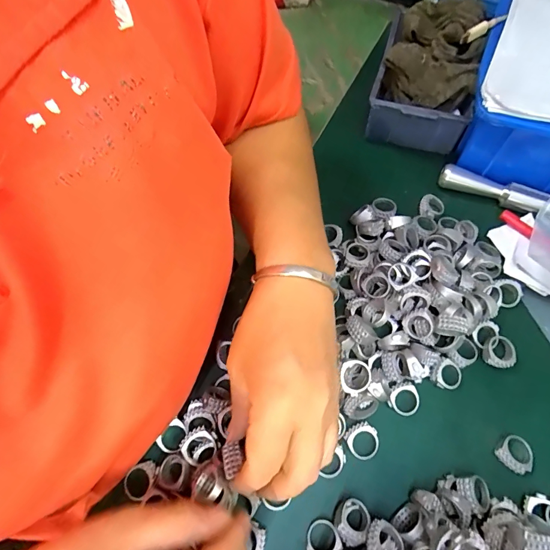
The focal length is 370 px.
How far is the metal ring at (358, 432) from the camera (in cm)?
27.4
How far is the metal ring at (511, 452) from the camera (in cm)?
26.7
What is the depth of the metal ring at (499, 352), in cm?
29.4
